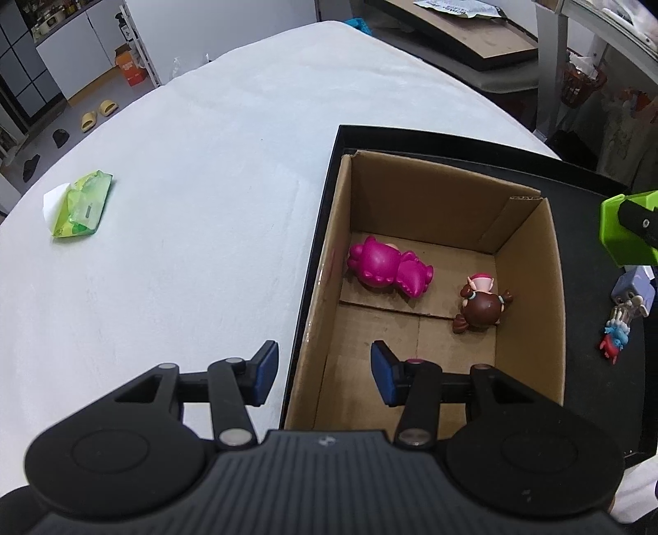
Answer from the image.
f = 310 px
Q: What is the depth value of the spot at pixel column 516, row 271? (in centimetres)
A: The spot at pixel column 516, row 271 sits about 20.2 centimetres away.
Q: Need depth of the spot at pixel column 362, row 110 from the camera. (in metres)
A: That's 0.352 metres.
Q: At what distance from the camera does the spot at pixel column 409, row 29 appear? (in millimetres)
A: Maybe 518 millimetres.
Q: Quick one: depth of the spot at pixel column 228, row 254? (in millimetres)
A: About 278 millimetres.
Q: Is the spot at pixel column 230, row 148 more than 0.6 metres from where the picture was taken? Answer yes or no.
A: No.
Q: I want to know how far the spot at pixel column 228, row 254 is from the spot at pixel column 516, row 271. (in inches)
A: The distance is about 9.8 inches.
